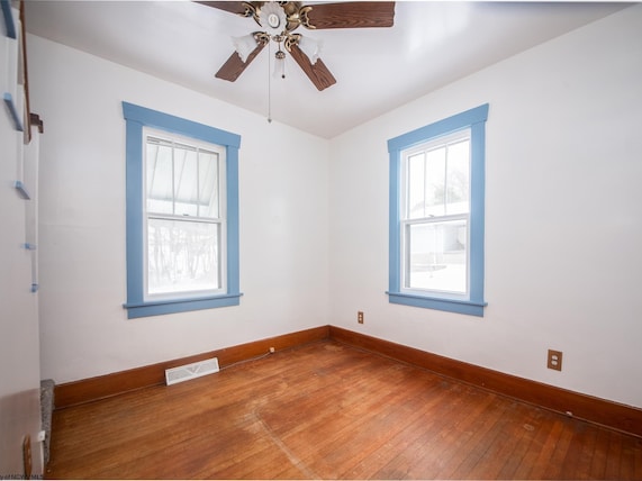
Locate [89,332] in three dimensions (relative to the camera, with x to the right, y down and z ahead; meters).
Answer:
(-1.75, 0.70, 2.12)

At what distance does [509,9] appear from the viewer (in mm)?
1597

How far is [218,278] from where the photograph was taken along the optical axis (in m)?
2.82

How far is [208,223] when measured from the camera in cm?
276

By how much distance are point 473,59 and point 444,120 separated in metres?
0.49

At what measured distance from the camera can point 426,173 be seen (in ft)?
8.71

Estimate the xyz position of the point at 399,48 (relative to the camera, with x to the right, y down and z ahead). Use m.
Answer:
(0.60, -1.45, 1.96)

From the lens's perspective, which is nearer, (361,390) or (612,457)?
(612,457)

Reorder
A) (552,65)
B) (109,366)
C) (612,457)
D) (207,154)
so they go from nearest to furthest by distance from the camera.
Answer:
(612,457)
(552,65)
(109,366)
(207,154)

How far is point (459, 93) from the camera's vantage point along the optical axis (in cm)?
231

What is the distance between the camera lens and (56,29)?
1.92 m

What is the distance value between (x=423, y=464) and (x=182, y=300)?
2.21 metres

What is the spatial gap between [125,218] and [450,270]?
2.86m

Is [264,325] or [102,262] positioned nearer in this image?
[102,262]

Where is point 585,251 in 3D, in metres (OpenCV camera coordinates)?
(1.77, 0.07, 1.67)

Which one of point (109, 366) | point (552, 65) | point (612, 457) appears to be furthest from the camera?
point (109, 366)

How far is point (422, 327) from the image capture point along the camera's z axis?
2.55m

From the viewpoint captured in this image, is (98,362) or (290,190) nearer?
(98,362)

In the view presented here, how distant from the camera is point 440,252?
2.54 metres

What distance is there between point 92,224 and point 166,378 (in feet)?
4.55

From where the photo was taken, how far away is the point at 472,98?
7.30 ft

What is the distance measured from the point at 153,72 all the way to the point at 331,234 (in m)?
2.42

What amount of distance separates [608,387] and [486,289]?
88 cm
